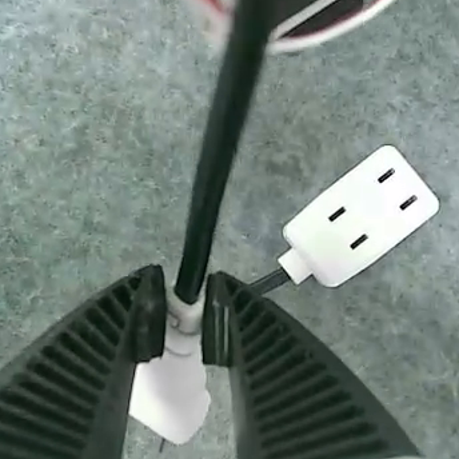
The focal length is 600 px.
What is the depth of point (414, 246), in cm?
22.7
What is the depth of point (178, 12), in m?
0.236
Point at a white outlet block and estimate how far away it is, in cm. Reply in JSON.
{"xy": [360, 218], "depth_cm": 20.7}
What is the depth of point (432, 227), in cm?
22.8
